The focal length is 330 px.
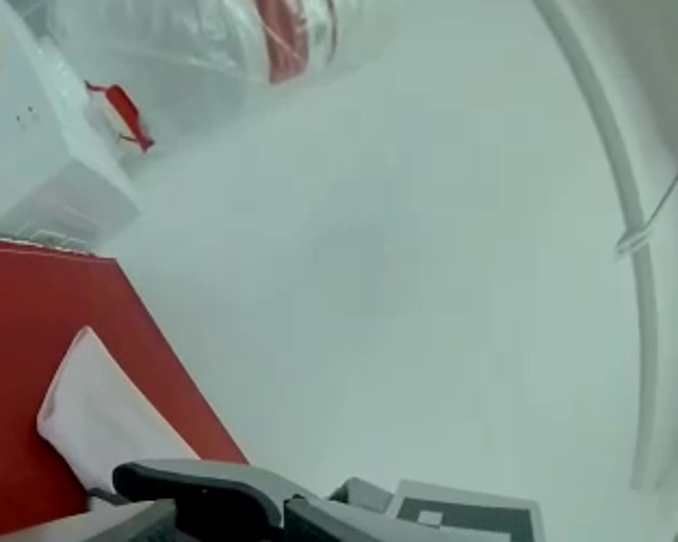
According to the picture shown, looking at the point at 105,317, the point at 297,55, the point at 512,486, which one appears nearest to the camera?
the point at 105,317

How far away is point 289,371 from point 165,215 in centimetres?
34.6

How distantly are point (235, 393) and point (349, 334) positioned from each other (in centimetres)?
23.7

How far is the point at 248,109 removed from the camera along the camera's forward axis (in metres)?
0.43

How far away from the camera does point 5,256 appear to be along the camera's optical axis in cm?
15.0

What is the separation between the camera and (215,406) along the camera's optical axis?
20.00 inches

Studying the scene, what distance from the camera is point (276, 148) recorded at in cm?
56.8

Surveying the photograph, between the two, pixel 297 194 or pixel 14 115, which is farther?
pixel 297 194

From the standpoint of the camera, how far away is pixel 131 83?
28.3 centimetres

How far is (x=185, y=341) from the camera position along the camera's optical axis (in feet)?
1.61

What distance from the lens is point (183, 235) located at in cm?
49.8

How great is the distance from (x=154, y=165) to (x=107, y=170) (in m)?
0.22

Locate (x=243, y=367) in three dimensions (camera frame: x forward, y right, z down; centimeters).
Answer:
(53.1, -16.0, 16.5)

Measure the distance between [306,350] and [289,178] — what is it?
0.994 ft

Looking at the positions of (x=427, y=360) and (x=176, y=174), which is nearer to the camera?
(x=176, y=174)

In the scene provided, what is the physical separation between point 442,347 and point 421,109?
0.49 metres

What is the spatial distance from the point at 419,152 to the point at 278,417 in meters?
0.58

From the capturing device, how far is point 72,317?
0.675 ft

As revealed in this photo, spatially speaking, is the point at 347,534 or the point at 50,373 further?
the point at 50,373

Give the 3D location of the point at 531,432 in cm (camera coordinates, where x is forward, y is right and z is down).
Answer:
(83.8, 56.2, 41.0)

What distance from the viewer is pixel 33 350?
13.2 cm

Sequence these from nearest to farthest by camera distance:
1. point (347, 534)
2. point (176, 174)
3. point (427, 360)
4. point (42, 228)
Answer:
point (347, 534) → point (42, 228) → point (176, 174) → point (427, 360)

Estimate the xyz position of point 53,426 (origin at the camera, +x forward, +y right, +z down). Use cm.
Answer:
(10.6, -13.7, 7.3)
